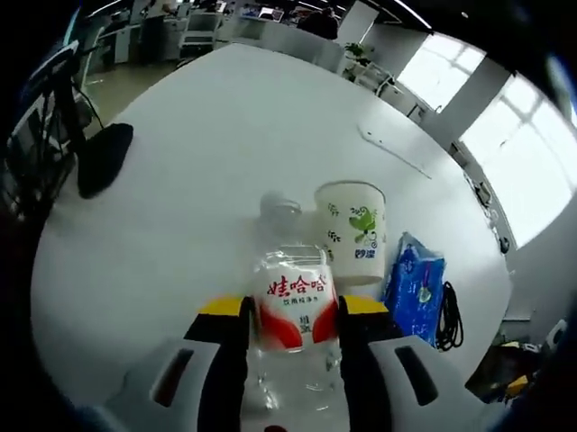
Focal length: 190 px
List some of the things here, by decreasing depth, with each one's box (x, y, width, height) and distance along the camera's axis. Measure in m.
blue tissue pack: [381, 232, 64, 114]; 0.169 m
white paper cup: [315, 181, 71, 105]; 0.140 m

